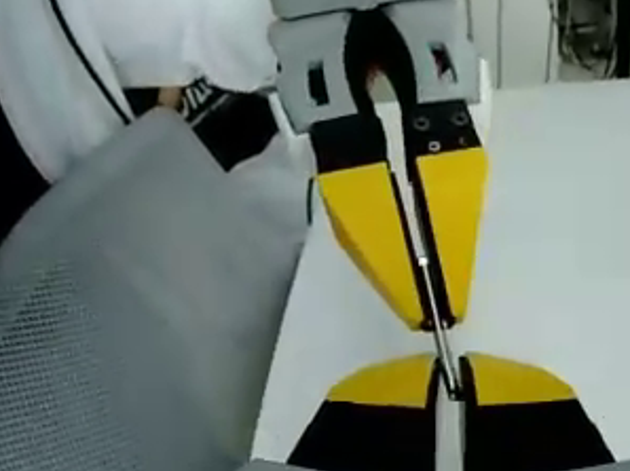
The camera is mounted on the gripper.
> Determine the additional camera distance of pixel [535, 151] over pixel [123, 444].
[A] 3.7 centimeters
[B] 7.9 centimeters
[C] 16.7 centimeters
[C] 16.7 centimeters
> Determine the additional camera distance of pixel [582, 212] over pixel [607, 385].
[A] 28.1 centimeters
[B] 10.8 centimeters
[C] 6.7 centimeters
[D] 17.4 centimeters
[B] 10.8 centimeters
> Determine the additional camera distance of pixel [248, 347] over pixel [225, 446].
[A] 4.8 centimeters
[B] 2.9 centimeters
[A] 4.8 centimeters
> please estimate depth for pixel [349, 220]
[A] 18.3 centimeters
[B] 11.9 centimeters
[B] 11.9 centimeters
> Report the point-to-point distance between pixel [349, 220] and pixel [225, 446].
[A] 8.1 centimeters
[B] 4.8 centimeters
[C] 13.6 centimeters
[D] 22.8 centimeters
[D] 22.8 centimeters
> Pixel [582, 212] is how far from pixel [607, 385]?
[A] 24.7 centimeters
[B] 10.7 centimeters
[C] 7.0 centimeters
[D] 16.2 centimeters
[D] 16.2 centimeters
